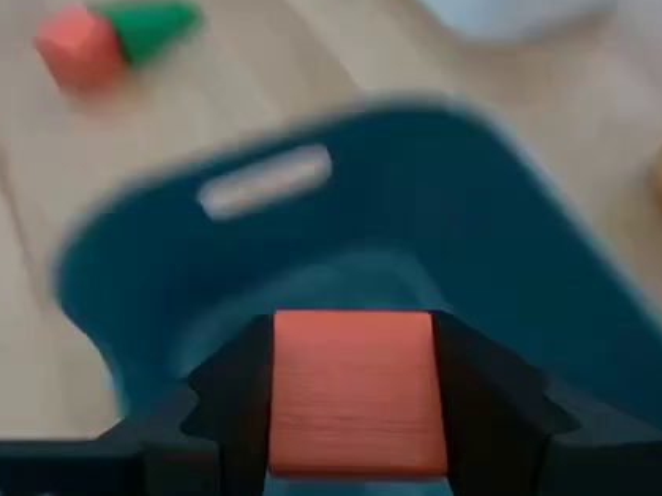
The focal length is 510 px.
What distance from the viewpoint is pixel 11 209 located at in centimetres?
23.1

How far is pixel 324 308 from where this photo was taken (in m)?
0.212

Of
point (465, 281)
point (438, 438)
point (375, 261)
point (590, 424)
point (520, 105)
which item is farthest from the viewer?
point (520, 105)

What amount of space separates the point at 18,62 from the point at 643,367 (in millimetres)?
326

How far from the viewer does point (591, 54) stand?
296mm

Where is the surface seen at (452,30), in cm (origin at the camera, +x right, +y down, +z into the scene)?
(7.0, -12.6, 30.0)

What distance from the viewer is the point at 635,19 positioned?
310mm

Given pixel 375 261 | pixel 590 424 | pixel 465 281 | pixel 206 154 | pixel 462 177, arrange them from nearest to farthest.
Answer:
1. pixel 590 424
2. pixel 462 177
3. pixel 465 281
4. pixel 375 261
5. pixel 206 154

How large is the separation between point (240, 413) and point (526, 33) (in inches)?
11.85

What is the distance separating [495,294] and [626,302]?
1.94 inches

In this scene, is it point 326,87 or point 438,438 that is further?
point 326,87

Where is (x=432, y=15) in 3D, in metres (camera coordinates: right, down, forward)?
(0.059, -0.138, 0.307)

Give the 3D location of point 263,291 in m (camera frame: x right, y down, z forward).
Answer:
(-0.029, 0.018, 0.214)

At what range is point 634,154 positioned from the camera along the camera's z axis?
26.3 centimetres

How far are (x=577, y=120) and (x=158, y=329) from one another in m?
0.230

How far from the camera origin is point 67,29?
0.250m

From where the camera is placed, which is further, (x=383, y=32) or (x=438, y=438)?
(x=383, y=32)

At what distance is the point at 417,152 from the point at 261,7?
0.596 ft

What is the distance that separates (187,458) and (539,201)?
0.141 metres

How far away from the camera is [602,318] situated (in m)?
0.155

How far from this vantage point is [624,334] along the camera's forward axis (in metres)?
0.151

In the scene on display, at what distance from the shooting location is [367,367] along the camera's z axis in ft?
0.301

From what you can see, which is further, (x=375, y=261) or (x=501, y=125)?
(x=501, y=125)
